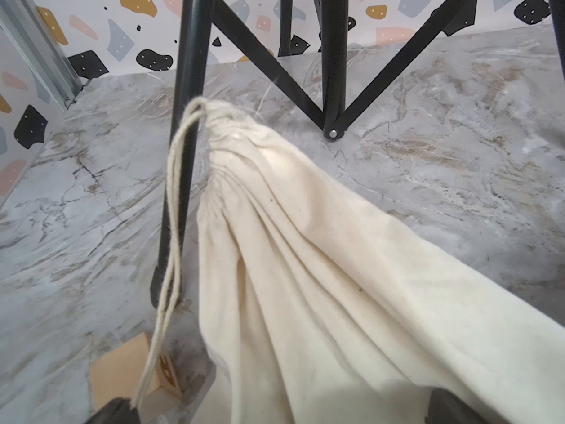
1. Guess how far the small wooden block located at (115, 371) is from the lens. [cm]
approximately 14.8cm
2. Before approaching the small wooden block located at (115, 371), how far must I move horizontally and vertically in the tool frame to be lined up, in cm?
8.2cm left / 3.2cm down
